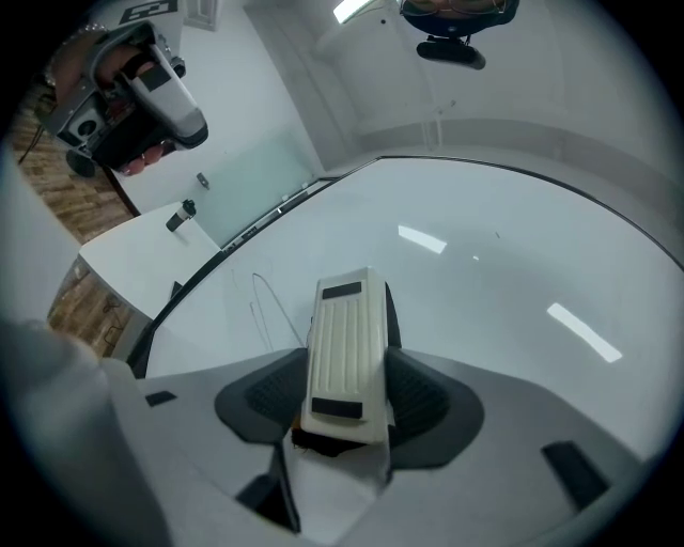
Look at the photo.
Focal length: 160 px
Query: How much distance separates the camera from the spot at pixel <413, 376>? Roughly is fine. Answer in a sentence.
Result: The spot at pixel <413, 376> lies at roughly 64 mm from the camera.
Query: I'm checking: the eraser seen at <347, 343> further than 70 mm from the camera?
Result: yes
Query: the depth at the spot at pixel <354, 124>? Roughly is fine. Answer in a sentence.
Result: The spot at pixel <354, 124> has a depth from the camera of 1987 mm.
Query: Measure the eraser seen at <347, 343> to the spot at pixel <369, 270>, straight line. Roughly is fine. Answer in a sentence.
Result: A string stretched from the eraser seen at <347, 343> to the spot at pixel <369, 270> would measure 51 mm.
Query: What distance is the spot at pixel <288, 306> from the camera at? Roughly is fine. Answer in a sentence.
Result: The image puts the spot at pixel <288, 306> at a depth of 171 mm.
Query: How far away from the viewer does the spot at pixel <226, 169> sit? Roughly is fine. Answer in a sentence.
Result: From the lens, the spot at pixel <226, 169> is about 1418 mm away.
Query: What distance separates the spot at pixel <398, 384> from the camera? Roughly is fine. Answer in a sentence.
Result: In camera coordinates, the spot at pixel <398, 384> has a depth of 73 mm.
Query: Please report the distance between the lens and the spot at pixel <369, 270>. Roughly is fine. Answer in a sentence.
Result: Along the camera's viewing axis, the spot at pixel <369, 270> is 114 mm out.
